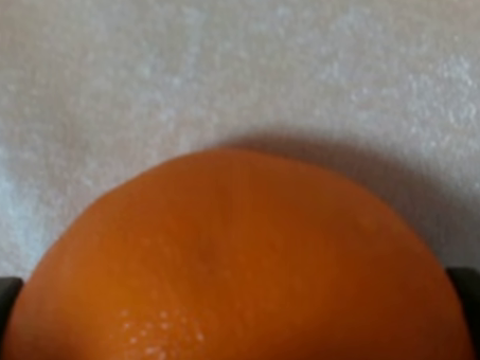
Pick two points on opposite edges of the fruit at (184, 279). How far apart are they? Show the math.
Real size: about 6.0 cm
Edges: (30, 279), (448, 279)
Size in pixels = 448 - 30 = 418 px
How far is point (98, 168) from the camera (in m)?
0.119
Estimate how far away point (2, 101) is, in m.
0.114
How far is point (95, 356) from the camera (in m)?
0.079
